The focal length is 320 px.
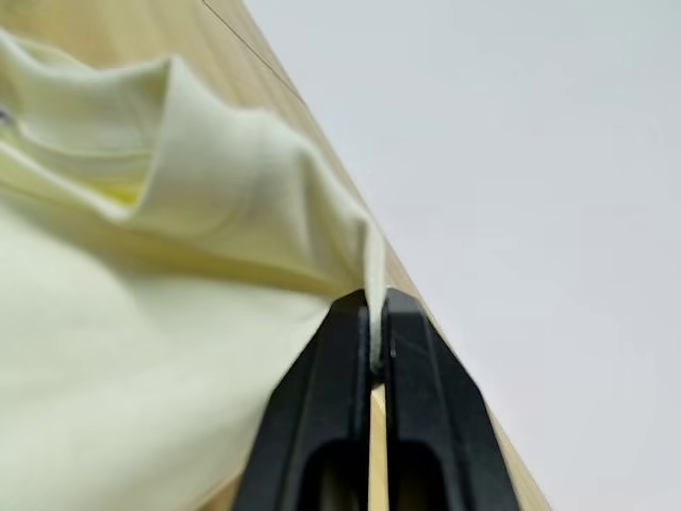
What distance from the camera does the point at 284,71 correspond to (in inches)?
25.29

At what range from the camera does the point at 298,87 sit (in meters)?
0.657

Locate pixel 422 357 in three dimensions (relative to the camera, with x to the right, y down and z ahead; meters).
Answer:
(0.016, 0.017, 0.064)

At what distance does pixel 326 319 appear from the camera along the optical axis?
74mm

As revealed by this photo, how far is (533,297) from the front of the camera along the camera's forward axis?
1.695 ft

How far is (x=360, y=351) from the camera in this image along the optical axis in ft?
0.215

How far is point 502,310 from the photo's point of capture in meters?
0.534

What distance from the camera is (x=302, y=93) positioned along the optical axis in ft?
2.163

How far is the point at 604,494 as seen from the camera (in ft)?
1.613

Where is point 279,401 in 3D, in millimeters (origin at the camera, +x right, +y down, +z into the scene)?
(-12, 24, 60)

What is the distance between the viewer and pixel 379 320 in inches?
3.01
